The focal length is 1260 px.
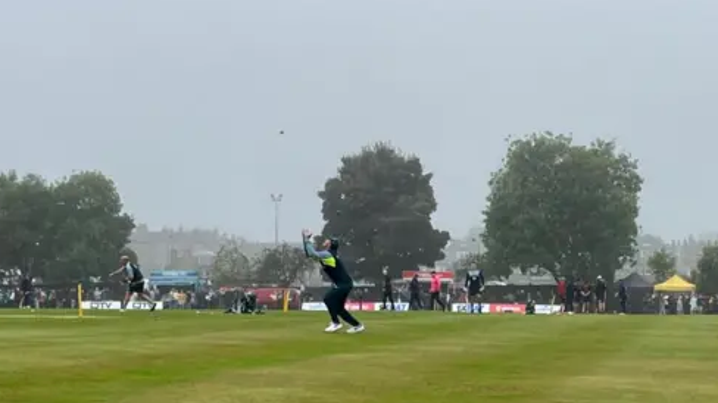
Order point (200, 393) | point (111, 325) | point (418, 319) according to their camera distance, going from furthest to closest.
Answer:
point (418, 319) → point (111, 325) → point (200, 393)

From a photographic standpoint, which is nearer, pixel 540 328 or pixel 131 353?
pixel 131 353

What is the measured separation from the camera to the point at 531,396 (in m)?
14.4

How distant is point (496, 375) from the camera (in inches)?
679

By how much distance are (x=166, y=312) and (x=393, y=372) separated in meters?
29.5

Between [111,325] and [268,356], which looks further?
[111,325]

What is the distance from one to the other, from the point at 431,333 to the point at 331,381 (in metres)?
15.6

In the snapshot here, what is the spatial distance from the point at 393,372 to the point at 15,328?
54.6 feet

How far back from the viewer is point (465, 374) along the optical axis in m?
17.5

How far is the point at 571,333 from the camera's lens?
32689 mm

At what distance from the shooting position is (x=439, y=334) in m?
30.4

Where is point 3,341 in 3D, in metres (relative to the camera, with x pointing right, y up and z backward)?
(-6.92, -2.74, -24.64)

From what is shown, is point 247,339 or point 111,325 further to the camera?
point 111,325

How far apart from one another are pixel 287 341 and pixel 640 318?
86.8ft

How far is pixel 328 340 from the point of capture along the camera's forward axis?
2626cm

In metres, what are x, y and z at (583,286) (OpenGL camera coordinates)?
(13.62, -5.14, -76.43)

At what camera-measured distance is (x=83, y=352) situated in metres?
21.2

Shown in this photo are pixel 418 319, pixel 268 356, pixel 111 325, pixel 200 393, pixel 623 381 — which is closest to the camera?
pixel 200 393

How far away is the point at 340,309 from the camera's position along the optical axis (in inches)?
1163

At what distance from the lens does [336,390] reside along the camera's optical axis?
14.7 meters

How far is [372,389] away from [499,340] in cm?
1313

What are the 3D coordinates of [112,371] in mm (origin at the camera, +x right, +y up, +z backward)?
(-3347, -2309, -17152)

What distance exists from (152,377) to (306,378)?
1990mm
